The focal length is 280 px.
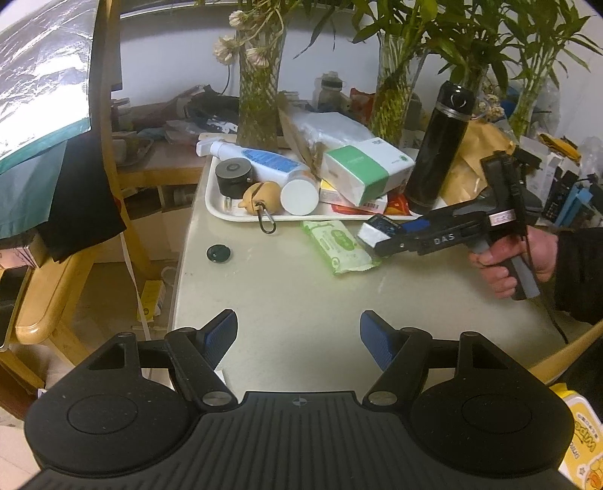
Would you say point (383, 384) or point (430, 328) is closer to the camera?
point (383, 384)

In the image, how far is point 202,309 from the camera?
0.955 ft

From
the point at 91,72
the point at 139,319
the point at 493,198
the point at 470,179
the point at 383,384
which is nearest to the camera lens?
the point at 383,384

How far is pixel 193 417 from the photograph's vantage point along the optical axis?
0.052 metres

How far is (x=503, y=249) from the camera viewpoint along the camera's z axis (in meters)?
0.245

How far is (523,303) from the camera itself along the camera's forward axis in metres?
0.348

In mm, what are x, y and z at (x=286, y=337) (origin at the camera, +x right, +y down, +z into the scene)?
(-13, 89, 280)

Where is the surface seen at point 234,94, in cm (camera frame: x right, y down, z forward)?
(-23.5, -56.8, 87.9)

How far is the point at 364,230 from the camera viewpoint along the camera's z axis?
336mm

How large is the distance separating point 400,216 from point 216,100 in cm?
56.6

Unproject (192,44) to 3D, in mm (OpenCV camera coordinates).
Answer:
(-371, -721, 725)

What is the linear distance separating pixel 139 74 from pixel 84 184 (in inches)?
27.12

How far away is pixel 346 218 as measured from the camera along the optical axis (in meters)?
0.405

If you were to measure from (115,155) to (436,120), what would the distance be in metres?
0.761

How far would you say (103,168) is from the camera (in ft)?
1.467

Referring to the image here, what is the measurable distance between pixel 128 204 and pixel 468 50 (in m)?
1.008

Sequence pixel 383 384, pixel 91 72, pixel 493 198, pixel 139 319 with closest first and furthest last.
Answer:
pixel 383 384 < pixel 493 198 < pixel 91 72 < pixel 139 319

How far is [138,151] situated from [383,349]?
0.835 meters

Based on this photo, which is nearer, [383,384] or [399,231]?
[383,384]

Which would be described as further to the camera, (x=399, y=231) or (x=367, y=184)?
(x=367, y=184)

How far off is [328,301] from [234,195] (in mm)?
222

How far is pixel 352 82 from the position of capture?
0.887 metres

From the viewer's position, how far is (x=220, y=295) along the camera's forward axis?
1.007 feet
